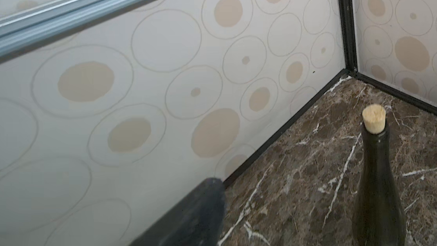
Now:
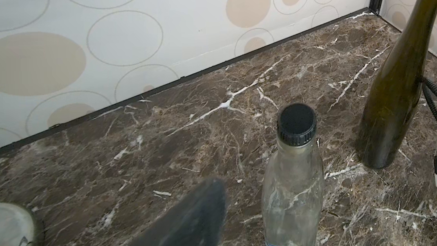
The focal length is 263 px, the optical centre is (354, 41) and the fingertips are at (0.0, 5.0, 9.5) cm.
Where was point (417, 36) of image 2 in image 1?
[374, 186]
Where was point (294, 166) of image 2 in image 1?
out of view
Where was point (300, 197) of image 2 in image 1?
out of view
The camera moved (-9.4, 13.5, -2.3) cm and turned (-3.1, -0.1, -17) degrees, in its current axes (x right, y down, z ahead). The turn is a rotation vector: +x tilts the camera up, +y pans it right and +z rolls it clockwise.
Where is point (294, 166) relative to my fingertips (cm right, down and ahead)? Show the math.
Match in image 1: out of view, so can't triangulate
Estimated depth ≈ 20.3 cm
Right of the camera ≈ -4.6 cm
Down from the camera ≈ 9.0 cm
From the fingertips = (right, down, depth) - fingertips = (-4.6, 9.0, 20.3) - (0.0, 5.0, 9.5) = (-4.6, 4.0, 10.8) cm
Would the fingertips close on that exact spot? no
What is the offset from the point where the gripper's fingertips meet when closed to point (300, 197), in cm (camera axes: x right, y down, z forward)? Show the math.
Match in image 1: out of view, so can't triangulate
Estimated depth ≈ 22.3 cm
Right of the camera ≈ -4.6 cm
Down from the camera ≈ 12.3 cm
From the fingertips = (right, down, depth) - fingertips = (-4.6, 12.3, 22.3) - (0.0, 5.0, 9.5) = (-4.6, 7.3, 12.8) cm
Would the fingertips close on that exact spot? no
